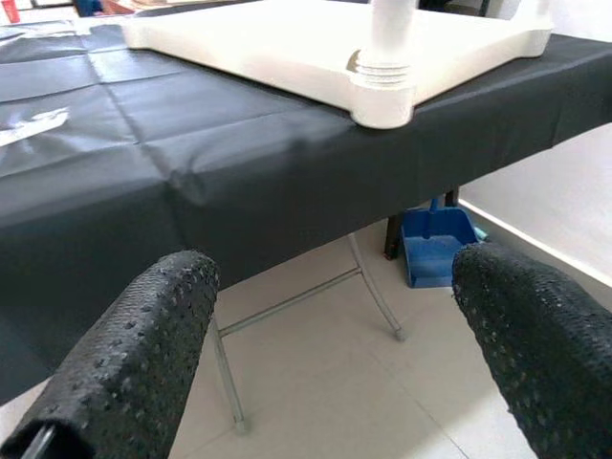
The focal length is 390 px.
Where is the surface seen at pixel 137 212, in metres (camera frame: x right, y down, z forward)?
(-0.110, -0.010, 0.246)

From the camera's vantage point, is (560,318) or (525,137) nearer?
(560,318)

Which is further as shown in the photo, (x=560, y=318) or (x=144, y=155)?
(x=144, y=155)

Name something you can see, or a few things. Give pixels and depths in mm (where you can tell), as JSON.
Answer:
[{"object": "blue dustpan", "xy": [435, 249]}, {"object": "tabletop", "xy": [382, 91], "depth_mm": 304}]

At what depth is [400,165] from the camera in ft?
1.140

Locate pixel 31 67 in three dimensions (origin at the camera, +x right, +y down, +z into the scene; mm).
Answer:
(-358, -207, 495)

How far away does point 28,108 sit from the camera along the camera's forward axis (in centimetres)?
36.5

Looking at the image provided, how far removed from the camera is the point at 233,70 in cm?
45.2

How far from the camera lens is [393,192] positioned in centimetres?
35.6

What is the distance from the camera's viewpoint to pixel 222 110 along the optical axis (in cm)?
34.8

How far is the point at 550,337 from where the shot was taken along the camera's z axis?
66 mm

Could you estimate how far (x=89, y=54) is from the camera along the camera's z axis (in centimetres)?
54.7

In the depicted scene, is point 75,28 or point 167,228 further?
point 75,28

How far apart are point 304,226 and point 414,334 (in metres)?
0.785

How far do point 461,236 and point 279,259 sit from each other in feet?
3.486

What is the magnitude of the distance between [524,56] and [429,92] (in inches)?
8.47

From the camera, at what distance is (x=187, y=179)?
0.848 ft

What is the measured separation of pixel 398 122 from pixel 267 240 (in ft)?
0.478
